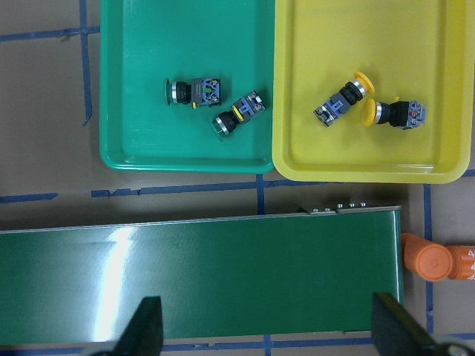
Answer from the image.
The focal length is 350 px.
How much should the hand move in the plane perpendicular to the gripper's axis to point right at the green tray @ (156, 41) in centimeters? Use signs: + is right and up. (-13.2, 21.6)
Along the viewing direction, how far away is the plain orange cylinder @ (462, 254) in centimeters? 46.7
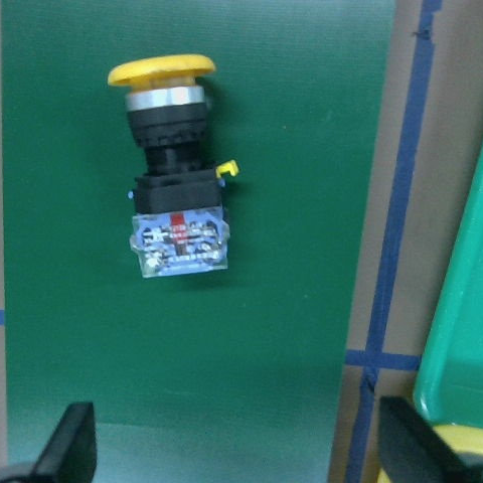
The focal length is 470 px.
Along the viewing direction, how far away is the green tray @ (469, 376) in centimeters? 26.8
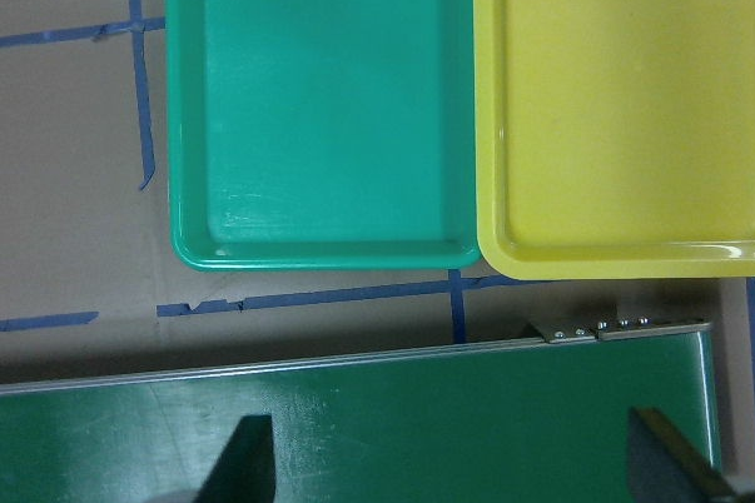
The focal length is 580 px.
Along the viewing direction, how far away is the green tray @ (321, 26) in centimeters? 47.2
